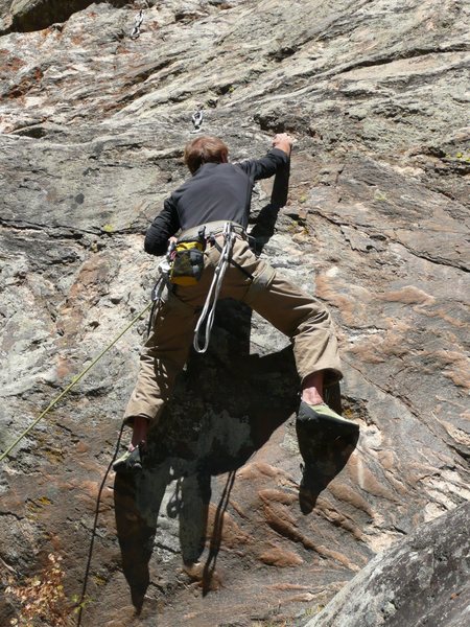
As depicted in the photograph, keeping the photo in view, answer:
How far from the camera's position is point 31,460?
575 cm

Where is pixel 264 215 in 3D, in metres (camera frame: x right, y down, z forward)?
(0.26, -0.85, 6.67)

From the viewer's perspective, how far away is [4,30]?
11.8 m

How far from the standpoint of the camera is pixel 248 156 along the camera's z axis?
7.27 metres

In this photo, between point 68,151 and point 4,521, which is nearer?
point 4,521

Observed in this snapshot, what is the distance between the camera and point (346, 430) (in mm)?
5133

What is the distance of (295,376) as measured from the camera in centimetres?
562

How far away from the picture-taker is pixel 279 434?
5.43 metres

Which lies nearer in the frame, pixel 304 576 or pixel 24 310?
pixel 304 576

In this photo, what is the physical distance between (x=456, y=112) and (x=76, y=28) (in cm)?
622

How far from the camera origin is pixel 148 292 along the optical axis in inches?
254

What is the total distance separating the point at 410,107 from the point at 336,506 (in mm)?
3854

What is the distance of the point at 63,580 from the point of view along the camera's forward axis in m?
5.43

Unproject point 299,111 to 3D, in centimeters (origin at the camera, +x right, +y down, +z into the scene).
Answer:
(62, -195, 738)

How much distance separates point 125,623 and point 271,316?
7.67 feet

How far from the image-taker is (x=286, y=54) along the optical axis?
8453 millimetres

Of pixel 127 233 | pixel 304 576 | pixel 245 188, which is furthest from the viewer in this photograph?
pixel 127 233

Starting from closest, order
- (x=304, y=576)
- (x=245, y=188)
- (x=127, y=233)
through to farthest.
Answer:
(x=304, y=576) → (x=245, y=188) → (x=127, y=233)

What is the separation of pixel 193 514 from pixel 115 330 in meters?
1.74

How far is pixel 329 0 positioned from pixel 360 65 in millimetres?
1486

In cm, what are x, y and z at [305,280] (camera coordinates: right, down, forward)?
(57, -27, 617)

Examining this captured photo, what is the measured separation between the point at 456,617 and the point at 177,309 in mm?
2879

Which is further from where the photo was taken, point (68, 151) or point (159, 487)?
point (68, 151)
